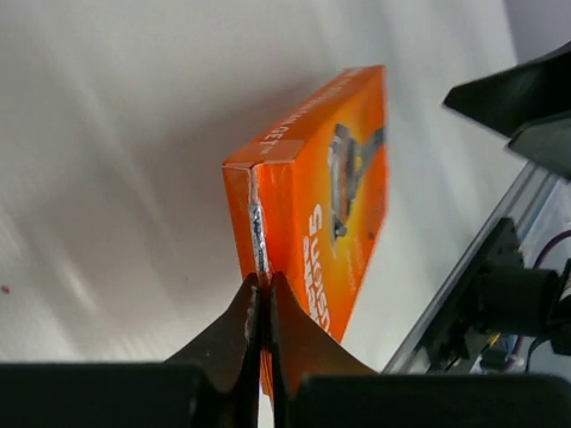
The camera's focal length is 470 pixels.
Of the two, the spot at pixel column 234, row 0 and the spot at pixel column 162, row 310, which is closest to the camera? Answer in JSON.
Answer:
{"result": "spot at pixel column 162, row 310"}
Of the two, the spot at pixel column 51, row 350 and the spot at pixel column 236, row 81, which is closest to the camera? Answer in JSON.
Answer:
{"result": "spot at pixel column 51, row 350"}
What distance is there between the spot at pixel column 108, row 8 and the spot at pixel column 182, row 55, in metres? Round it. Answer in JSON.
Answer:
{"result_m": 0.04}
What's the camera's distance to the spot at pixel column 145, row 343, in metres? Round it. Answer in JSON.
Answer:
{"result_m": 0.22}
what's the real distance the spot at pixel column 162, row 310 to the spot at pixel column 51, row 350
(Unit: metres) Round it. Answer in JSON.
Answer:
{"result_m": 0.05}
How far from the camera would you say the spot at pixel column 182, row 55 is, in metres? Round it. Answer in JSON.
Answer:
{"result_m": 0.24}
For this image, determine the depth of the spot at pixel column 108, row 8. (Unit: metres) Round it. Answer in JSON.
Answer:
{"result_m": 0.21}
